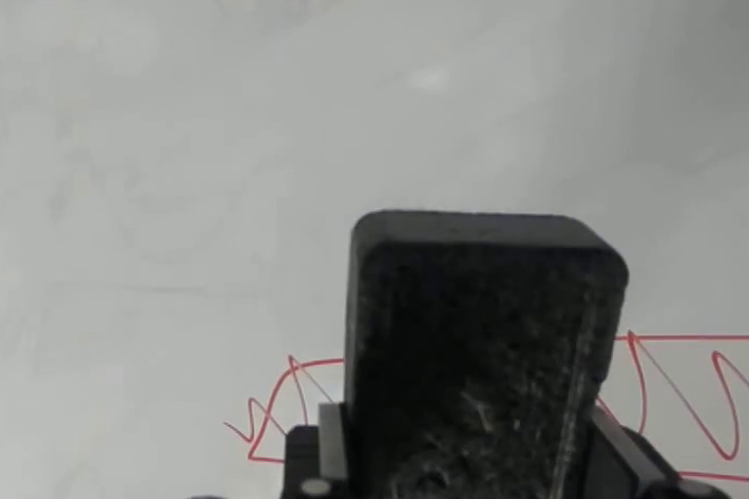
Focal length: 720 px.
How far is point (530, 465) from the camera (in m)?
0.149
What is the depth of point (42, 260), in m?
0.392
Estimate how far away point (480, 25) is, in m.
0.316
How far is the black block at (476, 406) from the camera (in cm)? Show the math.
True span ≈ 4.9 cm
Edges: (344, 395), (589, 417)
Span in the image = √((589 − 344)² + (417 − 395)²) = 246 px
Depth = focal length × true span / span in the image = 720 × 4.9 / 246 = 14.3 cm
